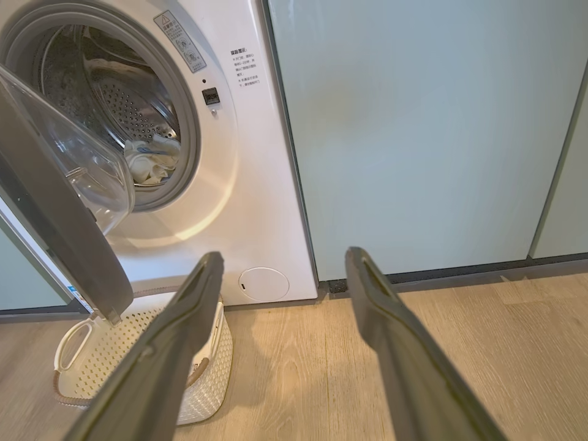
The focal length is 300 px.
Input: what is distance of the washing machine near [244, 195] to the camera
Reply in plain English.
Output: Roughly 21.2 inches.
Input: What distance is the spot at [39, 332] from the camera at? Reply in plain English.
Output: 32.0 inches or so.
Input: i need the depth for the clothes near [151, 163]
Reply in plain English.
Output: That's 26.1 inches.
